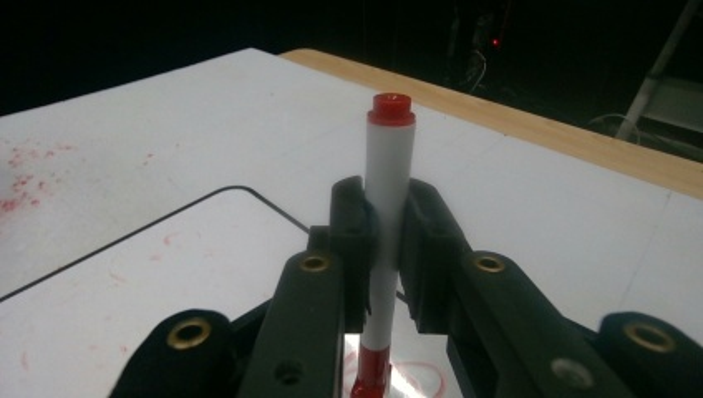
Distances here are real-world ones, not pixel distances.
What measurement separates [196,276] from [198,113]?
0.222m

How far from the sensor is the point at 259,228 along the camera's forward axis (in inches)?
8.84

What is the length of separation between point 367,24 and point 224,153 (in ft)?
3.829

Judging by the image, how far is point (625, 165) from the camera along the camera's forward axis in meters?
0.302

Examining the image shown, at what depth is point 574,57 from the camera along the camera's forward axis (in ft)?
4.575

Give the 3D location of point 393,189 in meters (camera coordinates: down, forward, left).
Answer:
(-0.002, 0.089, -0.011)

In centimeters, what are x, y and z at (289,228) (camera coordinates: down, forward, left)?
(1.8, 22.4, 3.8)

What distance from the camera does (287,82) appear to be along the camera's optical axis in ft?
1.392

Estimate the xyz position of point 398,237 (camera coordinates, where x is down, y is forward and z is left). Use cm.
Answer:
(1.0, 9.4, -1.2)

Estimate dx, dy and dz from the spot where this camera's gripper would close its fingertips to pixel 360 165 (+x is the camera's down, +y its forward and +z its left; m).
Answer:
(-0.033, 0.171, 0.001)

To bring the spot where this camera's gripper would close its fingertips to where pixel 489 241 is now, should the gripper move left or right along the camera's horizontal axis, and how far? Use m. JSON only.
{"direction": "right", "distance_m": 0.074}

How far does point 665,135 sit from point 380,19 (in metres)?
1.062

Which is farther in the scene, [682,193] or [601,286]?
[682,193]

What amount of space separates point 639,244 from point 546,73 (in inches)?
61.39

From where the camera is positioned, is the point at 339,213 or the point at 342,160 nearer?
the point at 339,213

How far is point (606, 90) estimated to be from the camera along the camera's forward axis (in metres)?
1.335

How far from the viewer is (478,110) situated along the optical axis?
1.290 feet

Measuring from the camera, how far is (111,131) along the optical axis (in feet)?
1.103

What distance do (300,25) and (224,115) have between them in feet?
3.412

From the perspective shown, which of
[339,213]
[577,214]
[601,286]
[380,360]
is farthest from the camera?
[577,214]

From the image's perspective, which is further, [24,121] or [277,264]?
[24,121]

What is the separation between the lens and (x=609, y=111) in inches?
53.00

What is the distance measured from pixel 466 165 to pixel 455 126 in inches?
2.47

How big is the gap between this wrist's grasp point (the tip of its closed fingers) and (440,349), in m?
0.082

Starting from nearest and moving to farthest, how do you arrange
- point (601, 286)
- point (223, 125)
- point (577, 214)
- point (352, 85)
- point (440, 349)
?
1. point (440, 349)
2. point (601, 286)
3. point (577, 214)
4. point (223, 125)
5. point (352, 85)

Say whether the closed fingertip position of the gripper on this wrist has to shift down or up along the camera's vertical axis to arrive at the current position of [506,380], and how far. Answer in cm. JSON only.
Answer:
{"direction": "down", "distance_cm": 2.0}

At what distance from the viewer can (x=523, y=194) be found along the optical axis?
0.250 metres
